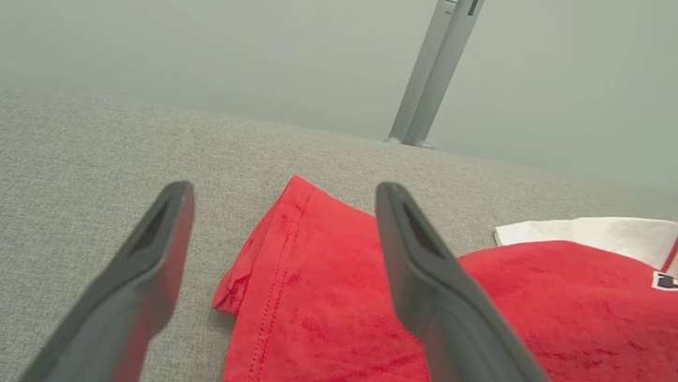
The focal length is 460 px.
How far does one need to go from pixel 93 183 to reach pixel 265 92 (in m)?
0.49

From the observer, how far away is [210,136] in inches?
15.66

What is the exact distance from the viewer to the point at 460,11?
0.74m

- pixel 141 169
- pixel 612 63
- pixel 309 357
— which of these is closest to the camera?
pixel 309 357

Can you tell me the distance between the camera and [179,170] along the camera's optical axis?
33.1cm

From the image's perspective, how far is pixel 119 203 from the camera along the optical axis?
283 millimetres

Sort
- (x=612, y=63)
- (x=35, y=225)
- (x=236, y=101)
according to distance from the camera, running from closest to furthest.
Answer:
(x=35, y=225) → (x=236, y=101) → (x=612, y=63)

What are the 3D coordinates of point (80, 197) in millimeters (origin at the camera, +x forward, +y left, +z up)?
(276, 167, -5)

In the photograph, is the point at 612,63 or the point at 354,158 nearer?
the point at 354,158

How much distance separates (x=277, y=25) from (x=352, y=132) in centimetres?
22.8

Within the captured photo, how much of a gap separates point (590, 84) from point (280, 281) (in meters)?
0.80

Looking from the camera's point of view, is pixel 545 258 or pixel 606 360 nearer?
pixel 606 360

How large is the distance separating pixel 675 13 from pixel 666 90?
139 millimetres

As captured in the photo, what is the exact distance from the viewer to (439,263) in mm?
85

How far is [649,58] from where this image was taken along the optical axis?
839 mm

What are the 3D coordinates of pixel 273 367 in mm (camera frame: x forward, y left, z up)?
(207, 29, -79)

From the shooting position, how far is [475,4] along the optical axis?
739mm

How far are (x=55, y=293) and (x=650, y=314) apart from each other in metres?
0.30

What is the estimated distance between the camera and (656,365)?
251 mm

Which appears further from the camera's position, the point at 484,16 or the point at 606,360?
the point at 484,16

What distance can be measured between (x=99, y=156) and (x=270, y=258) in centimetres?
17.2

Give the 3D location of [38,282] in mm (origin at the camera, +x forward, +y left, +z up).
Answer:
(219, 155, -48)

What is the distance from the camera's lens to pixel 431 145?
867 mm
